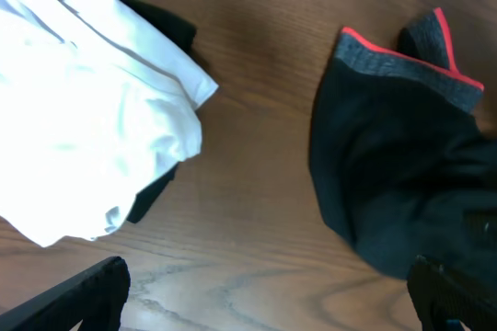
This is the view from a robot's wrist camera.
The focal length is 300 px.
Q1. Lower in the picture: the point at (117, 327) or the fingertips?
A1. the point at (117, 327)

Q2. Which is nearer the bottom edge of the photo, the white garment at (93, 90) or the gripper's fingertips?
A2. the gripper's fingertips

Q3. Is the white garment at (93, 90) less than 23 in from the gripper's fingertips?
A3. yes

